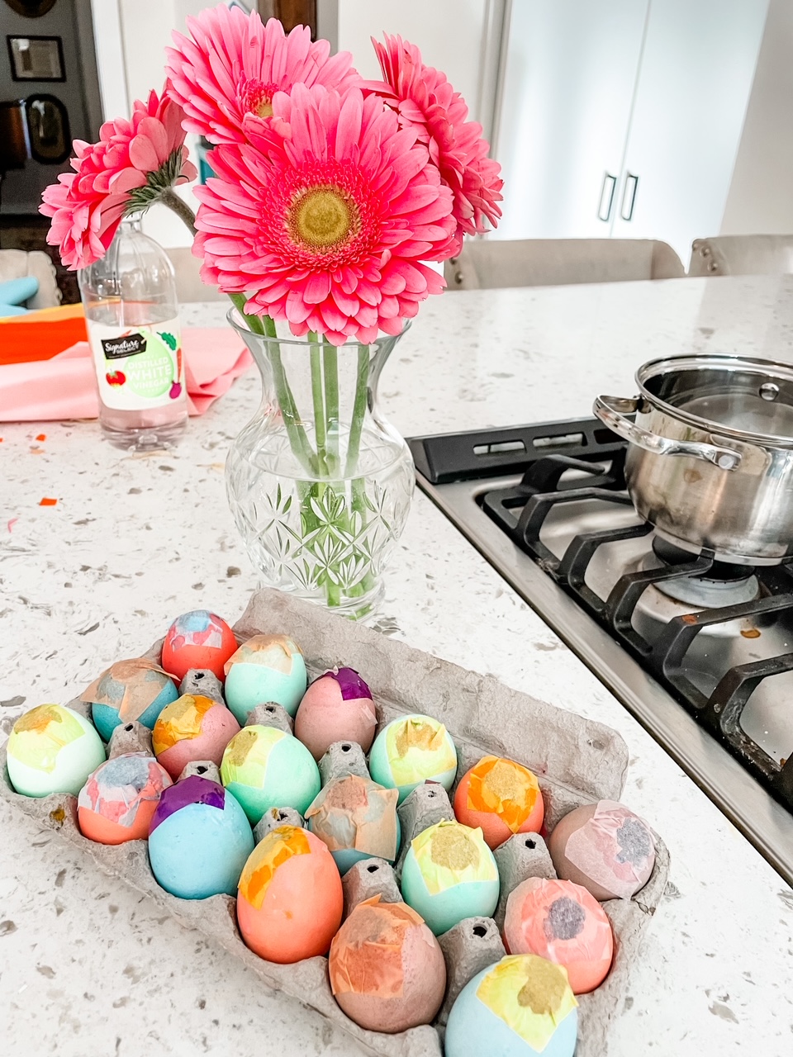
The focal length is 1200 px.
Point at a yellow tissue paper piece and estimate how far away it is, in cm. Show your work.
Location: (271, 860)
Opposite edges: (244, 895), (297, 827)
Apparent size = √((297 − 244)² + (895 − 827)²) = 86 px
Actual size ≈ 3.6 cm
Depth = focal length × actual size ÷ apparent size = 1200 × 3.6 ÷ 86 = 50.2 cm
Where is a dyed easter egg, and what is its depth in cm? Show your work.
Location: (290, 897)
Opposite edges: (286, 963), (294, 826)
Apparent size = √((294 − 286)² + (963 − 826)²) = 137 px
Actual size ≈ 5.7 cm
Depth = focal length × actual size ÷ apparent size = 1200 × 5.7 ÷ 137 = 49.9 cm
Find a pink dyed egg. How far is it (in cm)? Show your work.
Location: (561, 929)
Opposite edges: (513, 889), (608, 969)
Apparent size = √((608 − 513)² + (969 − 889)²) = 124 px
Actual size ≈ 5.1 cm
Depth = focal length × actual size ÷ apparent size = 1200 × 5.1 ÷ 124 = 49.4 cm
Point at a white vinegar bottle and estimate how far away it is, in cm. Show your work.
Location: (136, 343)
Opposite edges: (124, 222), (147, 448)
Apparent size = √((147 − 124)² + (448 − 222)²) = 227 px
Actual size ≈ 18.6 cm
Depth = focal length × actual size ÷ apparent size = 1200 × 18.6 ÷ 227 = 98.3 cm
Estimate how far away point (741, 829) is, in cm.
61.1
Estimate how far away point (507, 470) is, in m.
0.98
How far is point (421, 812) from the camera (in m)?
0.55
